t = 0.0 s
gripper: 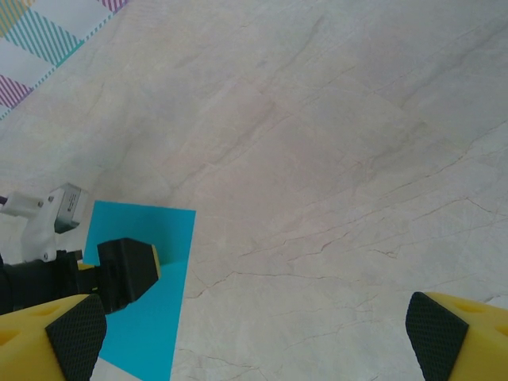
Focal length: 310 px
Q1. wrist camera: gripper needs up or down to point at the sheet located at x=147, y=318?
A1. Shift down, then it points at the sheet located at x=147, y=318.

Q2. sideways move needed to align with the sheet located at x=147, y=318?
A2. Best guess: 11.8 cm to the left.

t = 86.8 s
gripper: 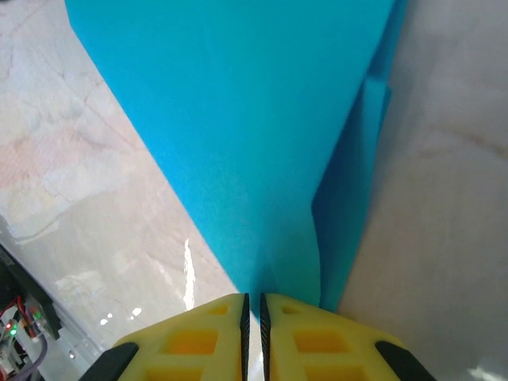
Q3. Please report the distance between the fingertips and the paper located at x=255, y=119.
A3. It measures 5.6 cm.

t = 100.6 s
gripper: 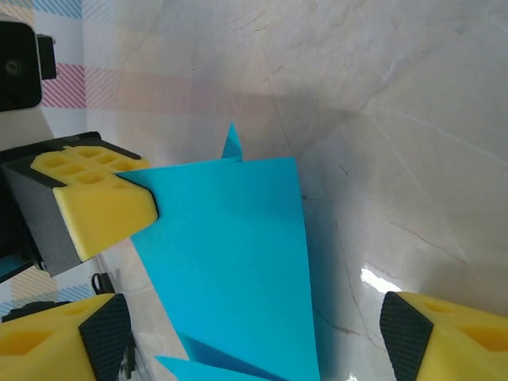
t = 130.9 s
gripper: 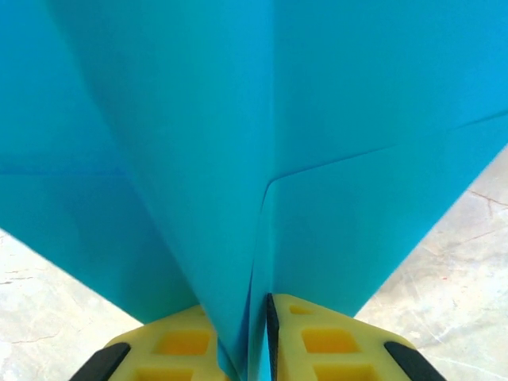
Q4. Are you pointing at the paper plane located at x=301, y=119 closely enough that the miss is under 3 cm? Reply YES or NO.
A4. NO

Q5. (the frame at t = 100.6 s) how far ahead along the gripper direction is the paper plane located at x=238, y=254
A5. Approximately 3.8 cm.

